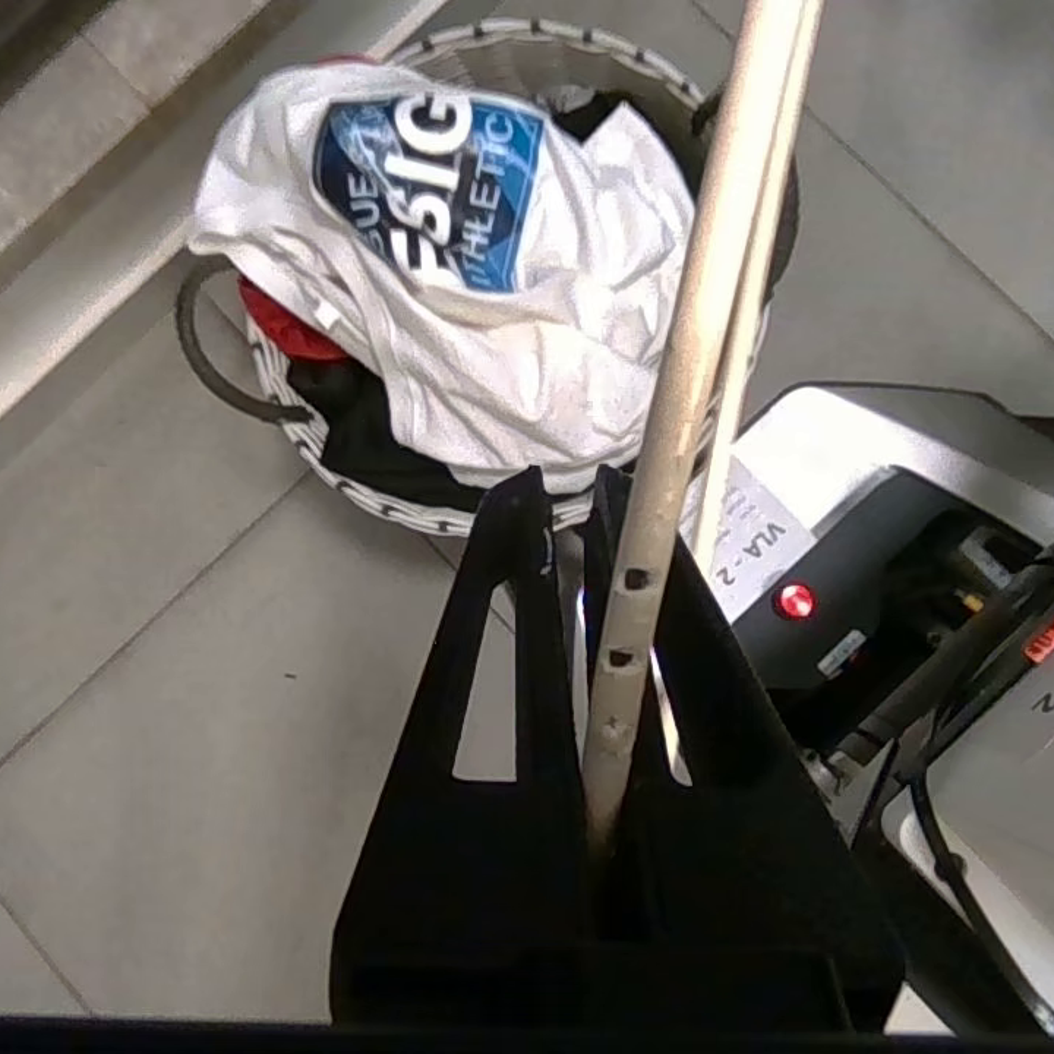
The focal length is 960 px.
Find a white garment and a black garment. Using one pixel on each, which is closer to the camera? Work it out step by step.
White garment: pixel (381, 166), depth ≈ 59.8 cm
Black garment: pixel (335, 385), depth ≈ 72.4 cm
Compare the depths: 59.8 < 72.4
Answer: white garment
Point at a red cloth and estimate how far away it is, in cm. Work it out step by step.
Pixel: (296, 338)
Edge pixels: (241, 299), (329, 362)
Apparent size = sqrt((329 - 241)^2 + (362 - 299)^2) = 108 px
Real size ≈ 7.8 cm
Distance = focal length * real size / apparent size = 960 * 7.8 / 108 = 69.3 cm
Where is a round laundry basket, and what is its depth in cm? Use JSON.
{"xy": [536, 60], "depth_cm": 71.5}
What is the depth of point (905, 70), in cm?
100.8
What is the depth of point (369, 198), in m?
0.59
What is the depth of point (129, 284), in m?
0.99
